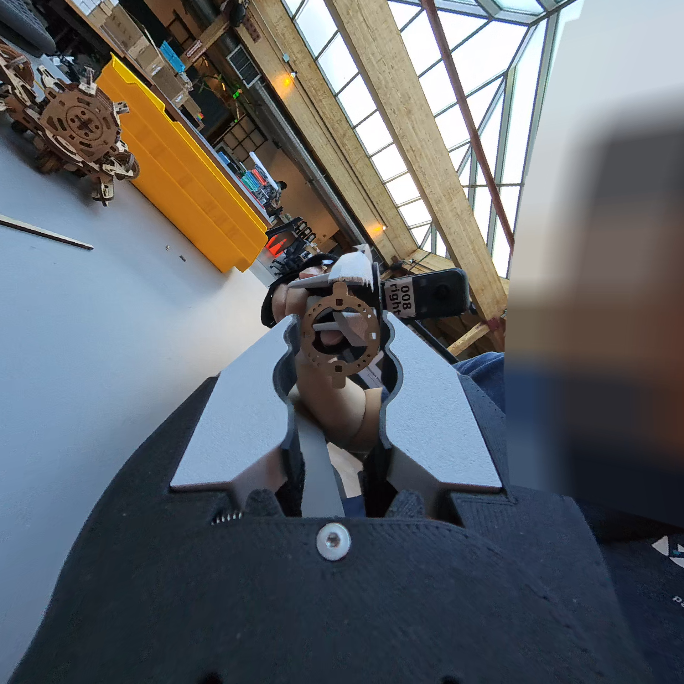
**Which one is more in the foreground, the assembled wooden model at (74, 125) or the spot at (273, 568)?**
the spot at (273, 568)

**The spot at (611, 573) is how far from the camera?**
about 7.7 in

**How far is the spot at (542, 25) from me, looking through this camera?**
about 176.8 in

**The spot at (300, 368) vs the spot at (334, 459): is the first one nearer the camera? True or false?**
true

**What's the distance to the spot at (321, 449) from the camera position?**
about 14.1 in

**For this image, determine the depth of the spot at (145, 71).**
about 138.4 in

